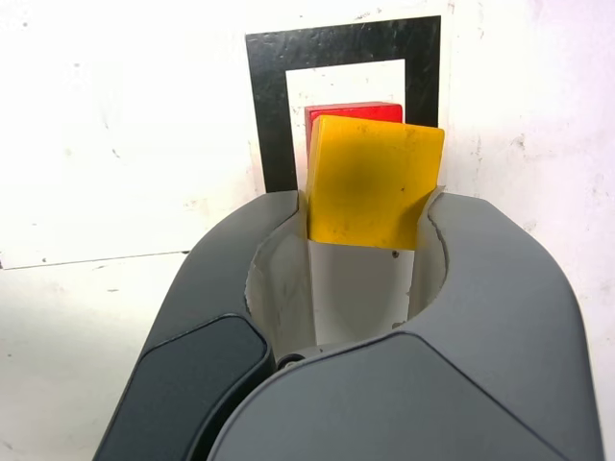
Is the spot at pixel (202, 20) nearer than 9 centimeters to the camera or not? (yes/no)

no

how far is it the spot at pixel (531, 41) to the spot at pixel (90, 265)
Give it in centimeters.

27.1

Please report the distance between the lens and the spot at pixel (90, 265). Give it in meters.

0.221

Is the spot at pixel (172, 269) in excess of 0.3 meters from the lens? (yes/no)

no

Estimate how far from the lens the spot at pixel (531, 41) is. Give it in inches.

7.5

